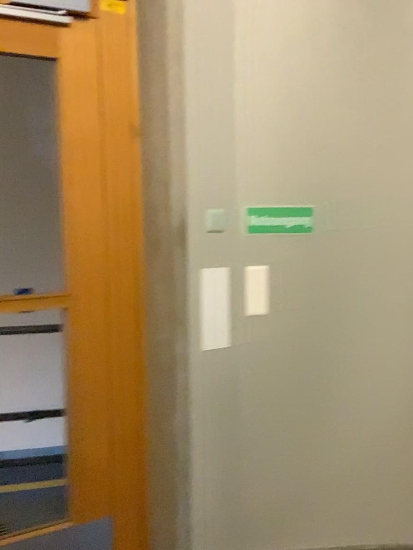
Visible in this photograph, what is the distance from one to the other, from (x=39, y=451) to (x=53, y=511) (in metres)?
0.37

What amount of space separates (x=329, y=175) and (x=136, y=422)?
1.28m

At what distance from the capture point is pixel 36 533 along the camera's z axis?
2.87 m

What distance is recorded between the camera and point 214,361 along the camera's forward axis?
122 inches

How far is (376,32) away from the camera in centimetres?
307

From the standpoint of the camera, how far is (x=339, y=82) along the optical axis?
3084 millimetres

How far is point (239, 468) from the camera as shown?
318 cm

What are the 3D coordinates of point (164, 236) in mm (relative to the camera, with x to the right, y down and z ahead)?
(-158, -146, 2916)

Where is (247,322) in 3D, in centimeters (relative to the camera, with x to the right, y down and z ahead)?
(17, 19, 313)

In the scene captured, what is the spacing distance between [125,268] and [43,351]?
1331mm

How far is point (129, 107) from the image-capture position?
2941 millimetres

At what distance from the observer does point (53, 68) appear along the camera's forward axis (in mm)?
2843

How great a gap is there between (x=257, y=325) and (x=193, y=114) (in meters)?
0.89

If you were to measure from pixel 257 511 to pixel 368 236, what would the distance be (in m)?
1.26

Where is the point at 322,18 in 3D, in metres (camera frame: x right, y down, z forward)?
(0.46, -1.03, 3.05)

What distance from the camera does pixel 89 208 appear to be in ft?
9.54

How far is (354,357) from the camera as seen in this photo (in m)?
3.20
